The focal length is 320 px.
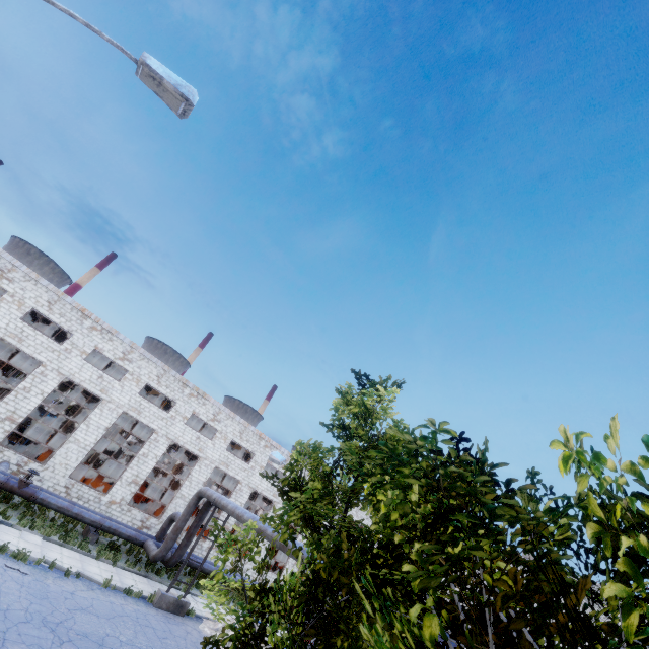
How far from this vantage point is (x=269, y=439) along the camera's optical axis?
31.8m

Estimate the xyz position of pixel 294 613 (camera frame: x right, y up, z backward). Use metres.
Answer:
(-0.51, -4.89, -5.50)

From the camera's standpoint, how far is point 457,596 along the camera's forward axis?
4.64 metres

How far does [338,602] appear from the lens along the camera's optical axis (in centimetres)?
558

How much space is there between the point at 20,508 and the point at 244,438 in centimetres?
1553

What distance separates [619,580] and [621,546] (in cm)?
473

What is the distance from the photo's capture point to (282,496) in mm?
7012

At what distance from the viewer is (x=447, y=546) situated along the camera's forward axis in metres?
3.74

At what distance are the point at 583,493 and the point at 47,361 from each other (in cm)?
2894

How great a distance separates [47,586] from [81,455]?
12.0 metres

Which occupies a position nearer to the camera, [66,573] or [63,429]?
[66,573]

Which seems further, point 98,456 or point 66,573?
point 98,456

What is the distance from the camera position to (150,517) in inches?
976

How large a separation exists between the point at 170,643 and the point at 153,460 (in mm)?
14153

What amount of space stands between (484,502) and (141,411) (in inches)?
1097

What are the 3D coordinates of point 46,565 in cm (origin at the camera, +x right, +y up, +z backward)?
(-1202, -1040, -1401)

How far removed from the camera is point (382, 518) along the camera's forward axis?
15.8ft

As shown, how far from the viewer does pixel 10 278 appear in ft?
71.4

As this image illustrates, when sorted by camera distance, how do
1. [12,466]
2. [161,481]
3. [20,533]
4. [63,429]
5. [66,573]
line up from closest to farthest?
1. [66,573]
2. [20,533]
3. [12,466]
4. [63,429]
5. [161,481]

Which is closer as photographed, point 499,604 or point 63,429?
point 499,604

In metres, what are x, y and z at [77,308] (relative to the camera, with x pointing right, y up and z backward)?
(-17.99, 1.15, -23.64)

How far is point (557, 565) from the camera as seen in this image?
2896 mm

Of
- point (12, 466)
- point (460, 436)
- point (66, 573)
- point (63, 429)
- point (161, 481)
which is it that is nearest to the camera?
point (460, 436)
